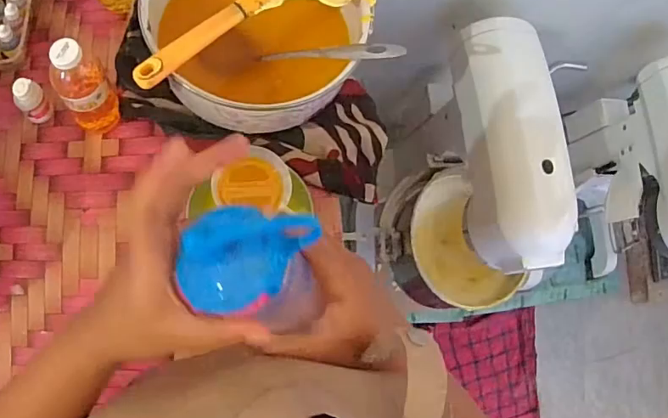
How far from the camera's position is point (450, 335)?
136.4 cm

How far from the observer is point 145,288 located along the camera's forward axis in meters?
0.270

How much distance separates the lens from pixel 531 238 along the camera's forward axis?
0.743 meters

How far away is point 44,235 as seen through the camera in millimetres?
547

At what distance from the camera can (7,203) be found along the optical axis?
0.540 m

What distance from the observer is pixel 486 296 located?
0.962 metres

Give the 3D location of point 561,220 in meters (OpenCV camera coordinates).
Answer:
(0.353, 0.020, 0.743)

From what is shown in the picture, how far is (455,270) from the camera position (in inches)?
42.85

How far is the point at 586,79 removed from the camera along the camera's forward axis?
106.9cm

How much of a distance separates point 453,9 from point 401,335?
0.775 metres

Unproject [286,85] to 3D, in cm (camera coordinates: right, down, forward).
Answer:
(-5.4, -14.6, 61.2)

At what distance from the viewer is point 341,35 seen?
619 millimetres

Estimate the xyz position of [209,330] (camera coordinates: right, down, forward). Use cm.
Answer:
(-6.6, 6.7, 27.5)
